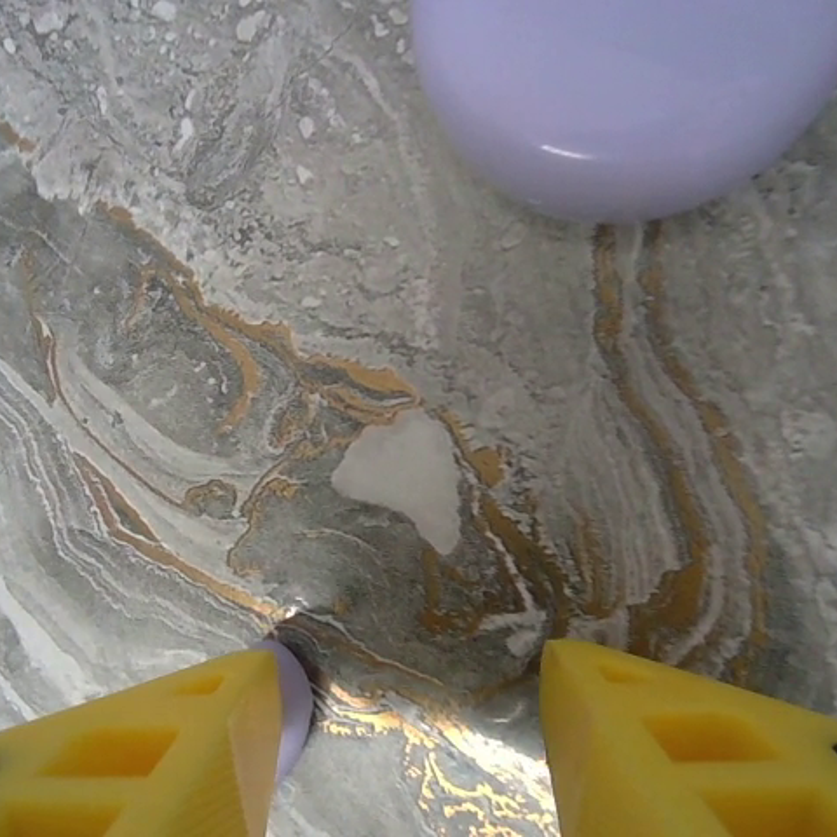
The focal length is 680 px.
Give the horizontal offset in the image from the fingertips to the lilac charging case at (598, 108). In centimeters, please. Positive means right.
2.0
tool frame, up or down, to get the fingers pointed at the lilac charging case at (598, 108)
up
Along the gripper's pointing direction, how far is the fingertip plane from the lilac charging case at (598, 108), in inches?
0.4
